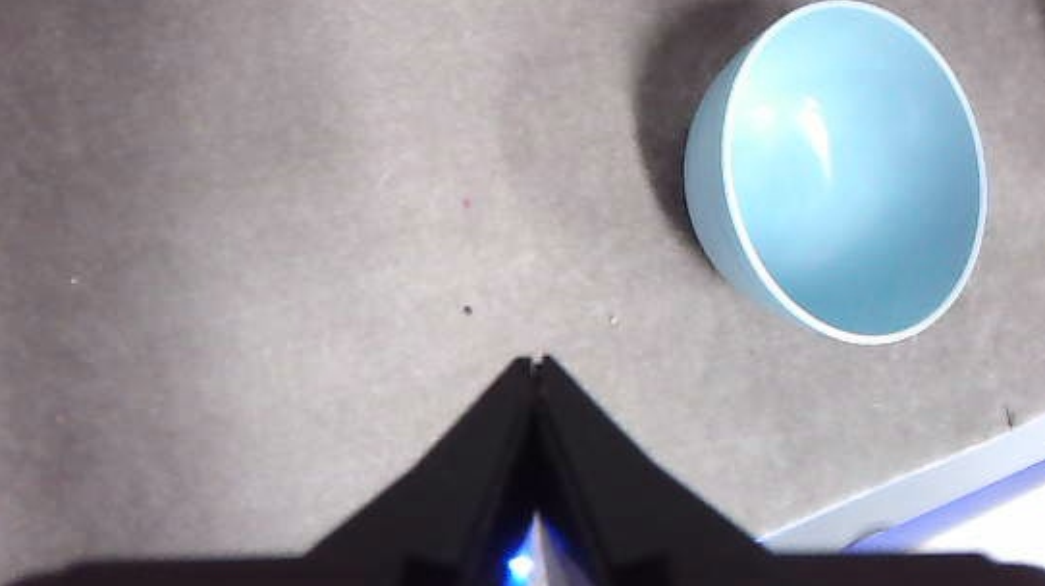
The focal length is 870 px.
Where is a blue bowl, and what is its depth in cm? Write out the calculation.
Position in the image: (837, 168)
Opposite edges: (704, 97), (980, 235)
Apparent size = √((980 - 704)² + (235 - 97)²) = 309 px
Physical size ≈ 11.8 cm
Depth = focal length × physical size / apparent size = 870 × 11.8 / 309 = 33.2 cm
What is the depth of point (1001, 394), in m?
0.40
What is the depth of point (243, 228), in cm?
26.9
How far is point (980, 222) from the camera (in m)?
0.33
